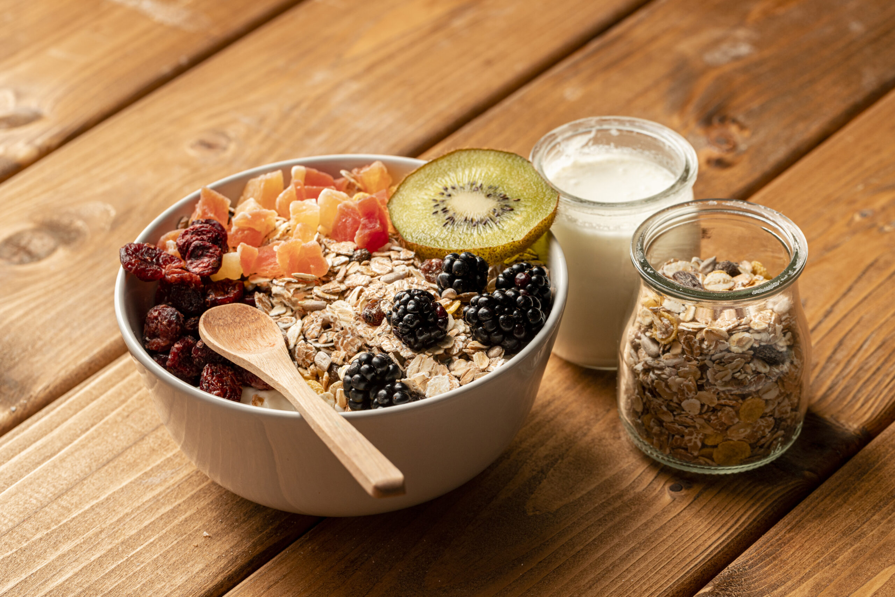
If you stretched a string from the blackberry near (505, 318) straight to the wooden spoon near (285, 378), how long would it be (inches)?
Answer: 2.8 inches
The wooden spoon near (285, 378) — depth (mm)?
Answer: Estimated at 405 millimetres.
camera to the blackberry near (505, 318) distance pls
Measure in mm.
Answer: The depth is 414 millimetres.
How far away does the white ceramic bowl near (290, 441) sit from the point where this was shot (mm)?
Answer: I'd say 393 millimetres.
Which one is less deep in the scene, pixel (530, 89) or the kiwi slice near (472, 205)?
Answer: The kiwi slice near (472, 205) is closer.
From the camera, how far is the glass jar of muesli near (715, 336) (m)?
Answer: It's about 0.423 metres away.
